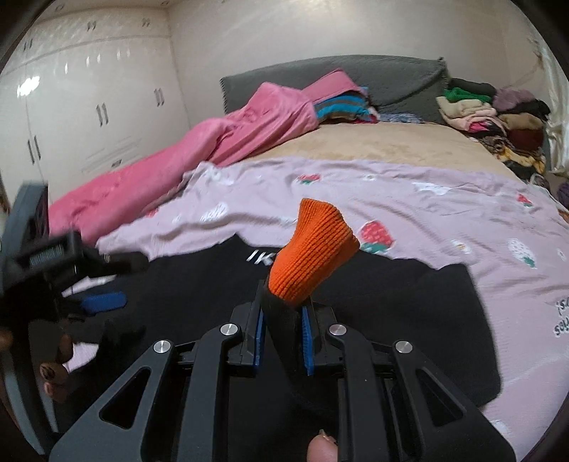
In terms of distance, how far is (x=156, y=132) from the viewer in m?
2.020

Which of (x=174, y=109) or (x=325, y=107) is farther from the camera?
(x=174, y=109)

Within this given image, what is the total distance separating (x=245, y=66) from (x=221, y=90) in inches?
16.40

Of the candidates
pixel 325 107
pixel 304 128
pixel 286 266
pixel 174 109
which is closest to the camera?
pixel 286 266

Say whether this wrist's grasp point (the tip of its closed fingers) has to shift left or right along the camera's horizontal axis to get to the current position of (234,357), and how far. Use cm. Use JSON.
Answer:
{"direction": "left", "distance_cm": 1.8}

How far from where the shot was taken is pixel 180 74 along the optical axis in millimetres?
2035

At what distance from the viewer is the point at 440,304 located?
0.567 feet

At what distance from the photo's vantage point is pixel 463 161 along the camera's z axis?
21.82 inches

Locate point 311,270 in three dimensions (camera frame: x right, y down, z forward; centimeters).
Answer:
(1.2, 1.5, 8.7)

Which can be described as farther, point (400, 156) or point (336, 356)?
point (400, 156)

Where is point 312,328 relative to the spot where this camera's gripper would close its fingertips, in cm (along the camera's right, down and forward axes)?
(1.0, -0.1, -5.3)

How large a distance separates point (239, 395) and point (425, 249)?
11.12 inches

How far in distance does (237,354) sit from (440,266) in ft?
0.878

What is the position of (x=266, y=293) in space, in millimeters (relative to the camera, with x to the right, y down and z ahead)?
(-7, 25, 91)

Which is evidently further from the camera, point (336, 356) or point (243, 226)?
point (243, 226)

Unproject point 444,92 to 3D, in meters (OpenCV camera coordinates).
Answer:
(1.318, -1.152, 1.117)

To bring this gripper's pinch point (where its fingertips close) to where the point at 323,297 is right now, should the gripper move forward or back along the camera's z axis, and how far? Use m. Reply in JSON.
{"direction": "forward", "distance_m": 0.087}

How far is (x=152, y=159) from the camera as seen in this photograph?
65.9 cm

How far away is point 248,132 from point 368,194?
2.362 ft

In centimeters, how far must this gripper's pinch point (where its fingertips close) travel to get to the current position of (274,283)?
4.2

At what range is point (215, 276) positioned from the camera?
0.872ft

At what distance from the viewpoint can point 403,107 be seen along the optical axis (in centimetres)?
137.6

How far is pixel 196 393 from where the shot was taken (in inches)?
1.70

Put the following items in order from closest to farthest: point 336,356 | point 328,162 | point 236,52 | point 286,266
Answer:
point 336,356
point 286,266
point 328,162
point 236,52

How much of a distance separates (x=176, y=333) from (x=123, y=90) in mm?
2551

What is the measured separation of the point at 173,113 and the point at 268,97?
1.756 m

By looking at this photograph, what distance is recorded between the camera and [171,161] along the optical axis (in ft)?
2.063
